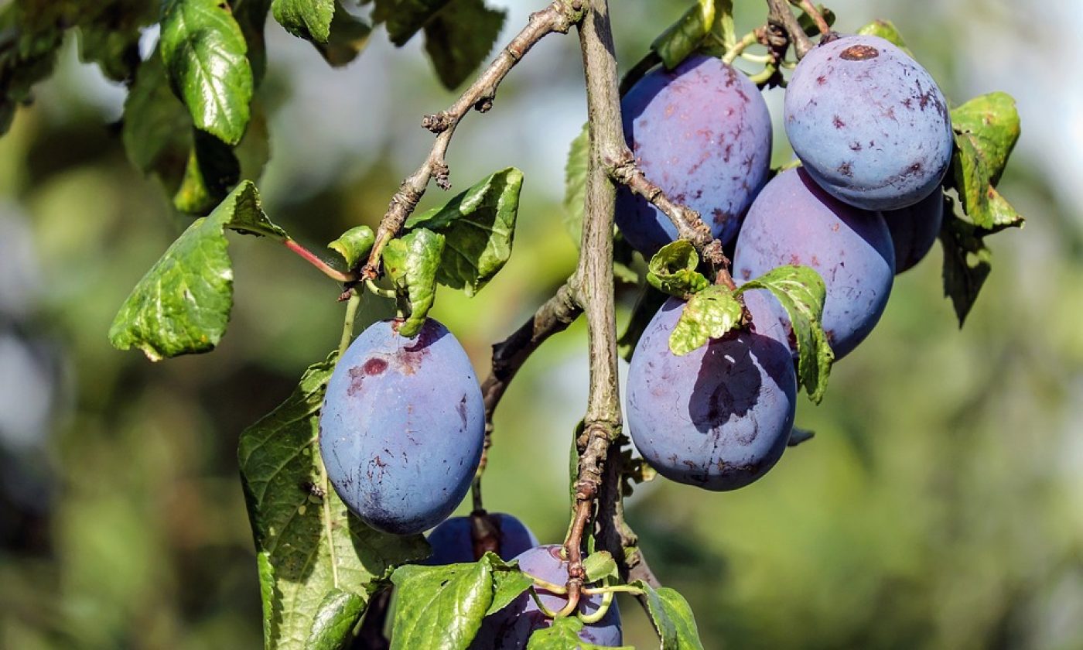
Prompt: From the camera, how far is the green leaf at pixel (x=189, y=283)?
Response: Around 394 millimeters.

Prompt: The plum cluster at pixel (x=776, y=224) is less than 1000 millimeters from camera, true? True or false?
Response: True.

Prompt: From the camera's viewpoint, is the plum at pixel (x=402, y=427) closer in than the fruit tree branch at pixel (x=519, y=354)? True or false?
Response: True.

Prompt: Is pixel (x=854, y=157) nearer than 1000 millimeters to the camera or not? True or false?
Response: True.

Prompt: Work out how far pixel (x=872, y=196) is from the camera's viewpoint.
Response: Around 448 millimeters.

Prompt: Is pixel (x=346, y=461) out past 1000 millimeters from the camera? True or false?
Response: False.

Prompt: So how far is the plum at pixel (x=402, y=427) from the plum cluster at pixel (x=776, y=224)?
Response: Around 116 millimeters.

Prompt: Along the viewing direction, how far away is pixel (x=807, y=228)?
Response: Around 458 millimeters.

